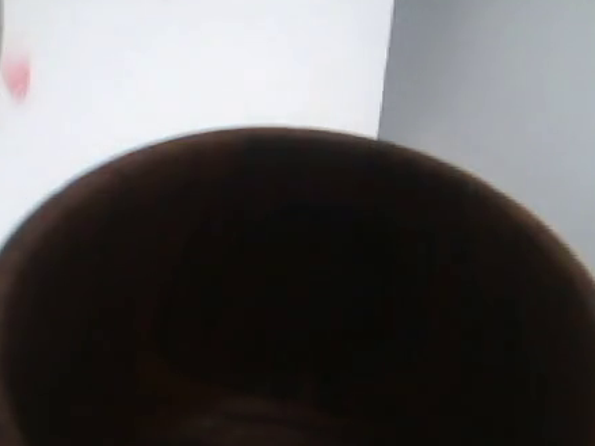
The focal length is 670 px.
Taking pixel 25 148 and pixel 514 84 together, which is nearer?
pixel 25 148

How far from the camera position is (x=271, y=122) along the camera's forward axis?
1.376 ft

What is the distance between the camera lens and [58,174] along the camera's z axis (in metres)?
0.305

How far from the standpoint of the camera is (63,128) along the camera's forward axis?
11.77 inches

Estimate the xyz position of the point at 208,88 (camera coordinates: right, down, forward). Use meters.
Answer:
(-0.049, -0.074, 0.366)

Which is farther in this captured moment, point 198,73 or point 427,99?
point 427,99

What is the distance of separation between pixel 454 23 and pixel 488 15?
25 mm

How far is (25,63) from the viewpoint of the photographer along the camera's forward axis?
27.4cm

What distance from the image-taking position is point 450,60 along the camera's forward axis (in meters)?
0.507

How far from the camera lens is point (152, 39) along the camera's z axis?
12.78 inches

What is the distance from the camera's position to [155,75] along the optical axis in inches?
13.10

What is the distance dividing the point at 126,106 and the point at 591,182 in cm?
31.7

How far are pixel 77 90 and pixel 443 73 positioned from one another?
0.302 meters

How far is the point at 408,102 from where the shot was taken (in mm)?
534

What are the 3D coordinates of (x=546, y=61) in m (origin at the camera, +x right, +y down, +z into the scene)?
(0.168, -0.109, 0.466)

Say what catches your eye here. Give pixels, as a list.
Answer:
- cup (293, 387)

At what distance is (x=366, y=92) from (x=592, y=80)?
0.490ft
